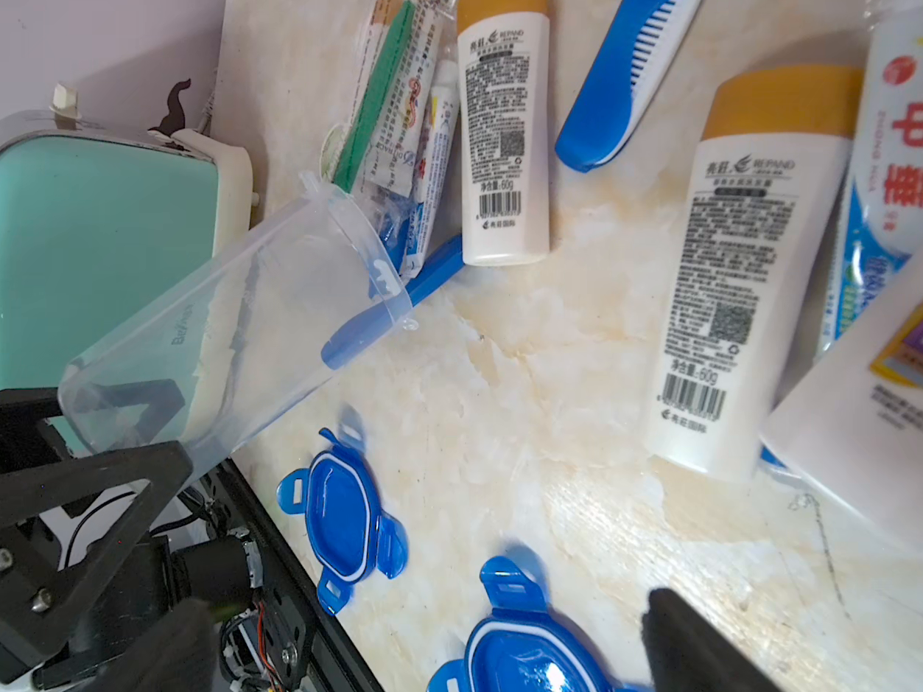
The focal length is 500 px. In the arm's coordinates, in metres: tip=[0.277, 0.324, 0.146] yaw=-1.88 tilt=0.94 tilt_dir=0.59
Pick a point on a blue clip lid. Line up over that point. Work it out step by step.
Blue clip lid: pixel (330, 492)
Going straight down, the gripper lands at: (693, 506)
Gap right in the image ≈ -0.250 m
Gap up in the image ≈ -0.035 m, ignoring height (the point only appears above the landing spot because of the viewpoint)
Image right, in the arm's axes = (cos(yaw), sin(yaw)) = (cos(-1.88), sin(-1.88)) = (-0.304, -0.953)
Image up, in the arm's axes = (-sin(yaw), cos(yaw)) = (0.953, -0.304)
Move = gap right × image right + gap up × image up = -0.250 × (-0.304, -0.953) + (-0.035) × (0.953, -0.304) = (0.043, 0.249) m
New position = tip + move = (0.277, 0.324) + (0.043, 0.249) = (0.320, 0.573) m
Length of the move = √(0.043² + 0.249²) = 0.253 m
Lined up to begin with (within 0.02 m)? 0.253 ≥ 0.02, so no
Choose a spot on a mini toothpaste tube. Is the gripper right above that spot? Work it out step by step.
Mini toothpaste tube: pixel (910, 139)
Going straight down, the gripper lands at: (693, 506)
Gap right in the image ≈ 0.064 m
Gap up in the image ≈ 0.102 m
Image right, in the arm's axes = (cos(yaw), sin(yaw)) = (cos(-1.88), sin(-1.88)) = (-0.304, -0.953)
Image up, in the arm's axes = (-sin(yaw), cos(yaw)) = (0.953, -0.304)
Move = gap right × image right + gap up × image up = 0.064 × (-0.304, -0.953) + 0.102 × (0.953, -0.304) = (0.078, -0.092) m
New position = tip + move = (0.277, 0.324) + (0.078, -0.092) = (0.355, 0.232) m
Length of the move = √(0.078² + (-0.092)²) = 0.121 m
Lined up (within 0.02 m)? 0.121 ≥ 0.02, so no
